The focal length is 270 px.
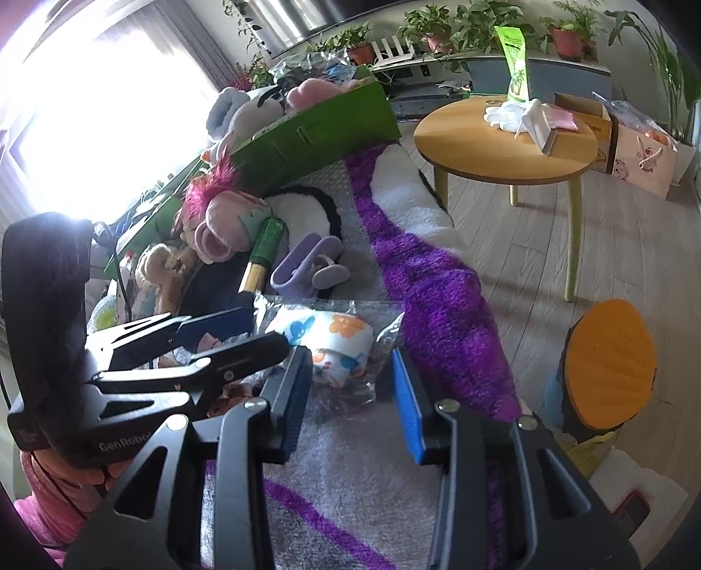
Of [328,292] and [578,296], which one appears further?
[578,296]

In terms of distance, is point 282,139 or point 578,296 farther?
point 578,296

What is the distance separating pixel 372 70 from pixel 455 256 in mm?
1539

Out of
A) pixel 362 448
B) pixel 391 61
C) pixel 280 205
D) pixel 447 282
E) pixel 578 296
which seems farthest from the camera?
pixel 391 61

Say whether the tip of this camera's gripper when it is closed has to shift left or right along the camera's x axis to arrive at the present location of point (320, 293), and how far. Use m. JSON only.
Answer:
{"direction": "left", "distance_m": 0.021}

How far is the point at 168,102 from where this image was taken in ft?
5.501

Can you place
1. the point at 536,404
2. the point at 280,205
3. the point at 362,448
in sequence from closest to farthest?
the point at 362,448, the point at 280,205, the point at 536,404

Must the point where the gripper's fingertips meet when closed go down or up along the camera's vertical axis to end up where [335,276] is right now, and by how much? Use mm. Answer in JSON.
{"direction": "up", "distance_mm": 43}

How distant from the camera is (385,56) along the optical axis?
3.641ft

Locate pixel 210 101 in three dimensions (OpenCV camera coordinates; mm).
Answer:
(-1417, -1849, 1948)

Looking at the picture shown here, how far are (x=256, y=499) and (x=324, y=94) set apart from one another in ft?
0.939

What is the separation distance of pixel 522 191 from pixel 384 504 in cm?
105.2

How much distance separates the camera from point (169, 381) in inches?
3.53

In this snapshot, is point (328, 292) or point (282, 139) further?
point (282, 139)

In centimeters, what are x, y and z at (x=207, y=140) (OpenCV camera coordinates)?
(-145.6, -146.6, 212.9)

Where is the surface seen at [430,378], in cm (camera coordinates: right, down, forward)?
(3.5, 4.2, 11.3)

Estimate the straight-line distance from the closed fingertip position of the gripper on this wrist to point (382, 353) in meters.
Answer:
0.015

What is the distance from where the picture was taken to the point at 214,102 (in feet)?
0.870

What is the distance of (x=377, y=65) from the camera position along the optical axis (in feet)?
3.701

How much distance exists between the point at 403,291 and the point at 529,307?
0.640 m

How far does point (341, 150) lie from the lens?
0.866ft

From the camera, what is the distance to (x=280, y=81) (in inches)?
9.48

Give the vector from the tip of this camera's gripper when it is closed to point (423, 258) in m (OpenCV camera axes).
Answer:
(0.040, -0.053, 0.024)

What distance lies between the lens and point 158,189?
36.61 inches

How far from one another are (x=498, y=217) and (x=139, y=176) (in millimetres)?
2865

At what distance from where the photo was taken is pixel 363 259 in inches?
6.75

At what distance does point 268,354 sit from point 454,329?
9.1 cm
